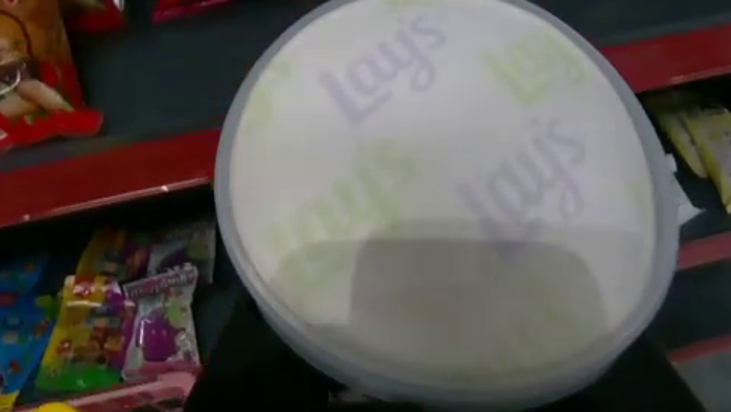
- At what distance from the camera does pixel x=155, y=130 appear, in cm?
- The depth is 35.8 centimetres.
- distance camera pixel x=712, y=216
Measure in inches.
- 29.2 inches.
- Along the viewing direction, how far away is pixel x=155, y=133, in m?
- Somewhere near 0.357 metres.
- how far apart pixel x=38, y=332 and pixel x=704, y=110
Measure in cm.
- Best guess: 113.5 centimetres.
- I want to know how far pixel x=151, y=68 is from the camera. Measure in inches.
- Approximately 16.2 inches.
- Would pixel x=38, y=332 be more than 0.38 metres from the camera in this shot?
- yes
